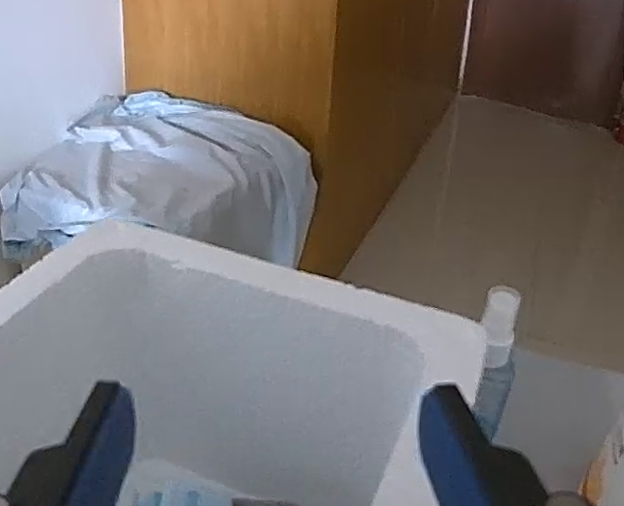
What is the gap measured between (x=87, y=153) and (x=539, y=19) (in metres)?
2.996

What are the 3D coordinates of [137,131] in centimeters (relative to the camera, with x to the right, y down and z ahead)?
(-41.9, -29.3, 136.6)

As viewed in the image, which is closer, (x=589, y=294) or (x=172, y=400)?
(x=172, y=400)

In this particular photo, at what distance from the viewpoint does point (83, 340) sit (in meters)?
0.240

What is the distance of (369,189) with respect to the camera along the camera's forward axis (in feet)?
6.315

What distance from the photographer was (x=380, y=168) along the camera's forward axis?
6.590ft

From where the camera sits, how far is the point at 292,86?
4.455ft

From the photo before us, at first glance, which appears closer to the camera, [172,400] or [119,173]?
[172,400]

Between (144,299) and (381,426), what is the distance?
0.378ft

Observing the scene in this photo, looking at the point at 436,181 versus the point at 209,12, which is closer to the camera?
the point at 209,12

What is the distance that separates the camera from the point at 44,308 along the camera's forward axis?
216 mm

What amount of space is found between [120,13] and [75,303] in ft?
4.605

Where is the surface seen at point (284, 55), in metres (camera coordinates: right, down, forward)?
(-0.061, -0.459, 1.326)

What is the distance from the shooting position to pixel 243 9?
1.300 meters

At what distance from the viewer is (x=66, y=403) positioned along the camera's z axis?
0.236 metres

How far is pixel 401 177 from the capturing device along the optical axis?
2.439m

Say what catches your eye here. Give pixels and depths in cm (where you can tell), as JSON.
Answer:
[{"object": "small spray bottle", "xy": [497, 367]}, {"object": "white foam box", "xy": [43, 319], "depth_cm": 21.6}]

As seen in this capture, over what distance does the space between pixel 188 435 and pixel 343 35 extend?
3.916 feet
